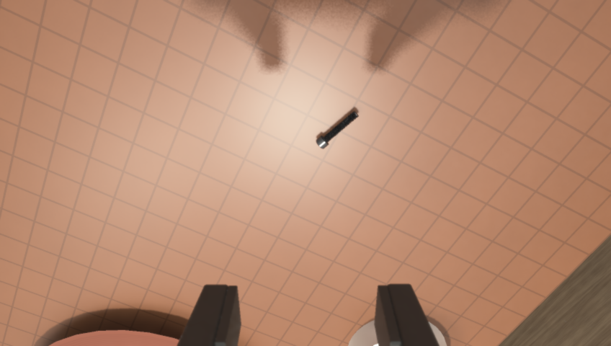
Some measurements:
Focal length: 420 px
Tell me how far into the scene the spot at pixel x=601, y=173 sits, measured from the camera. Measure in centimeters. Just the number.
22.2
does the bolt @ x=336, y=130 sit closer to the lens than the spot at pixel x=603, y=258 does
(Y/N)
Y
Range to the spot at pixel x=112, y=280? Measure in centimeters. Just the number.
26.1
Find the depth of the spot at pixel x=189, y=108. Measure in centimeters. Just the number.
21.1
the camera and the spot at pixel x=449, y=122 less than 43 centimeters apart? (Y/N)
Y
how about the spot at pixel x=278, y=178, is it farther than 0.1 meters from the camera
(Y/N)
Y
